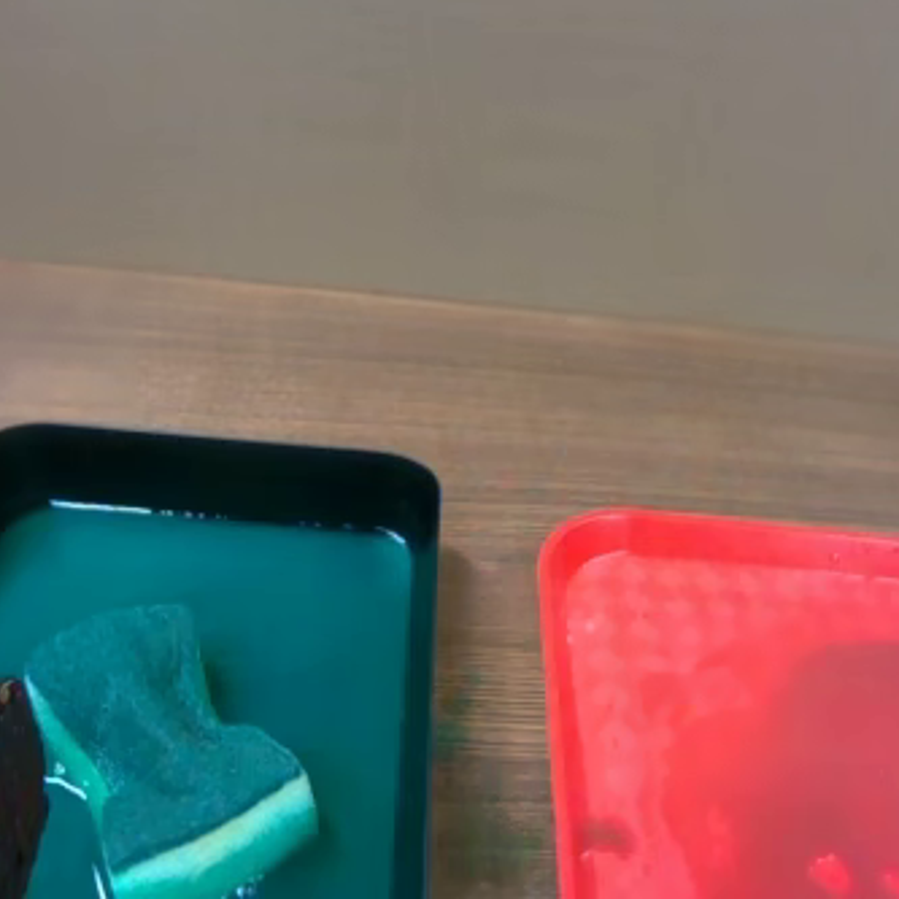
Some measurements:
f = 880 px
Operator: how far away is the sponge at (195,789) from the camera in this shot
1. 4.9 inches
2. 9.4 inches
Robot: 2
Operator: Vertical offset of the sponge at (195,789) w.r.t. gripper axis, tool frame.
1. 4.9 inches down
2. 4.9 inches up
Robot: 1
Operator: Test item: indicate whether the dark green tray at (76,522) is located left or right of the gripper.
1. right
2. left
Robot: 2
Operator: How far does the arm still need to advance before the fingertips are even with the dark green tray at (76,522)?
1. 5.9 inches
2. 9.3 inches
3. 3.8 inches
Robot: 2
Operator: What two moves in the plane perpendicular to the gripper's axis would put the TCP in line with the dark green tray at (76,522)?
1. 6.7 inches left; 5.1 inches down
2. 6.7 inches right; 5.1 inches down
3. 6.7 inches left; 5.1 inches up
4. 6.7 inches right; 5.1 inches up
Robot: 1
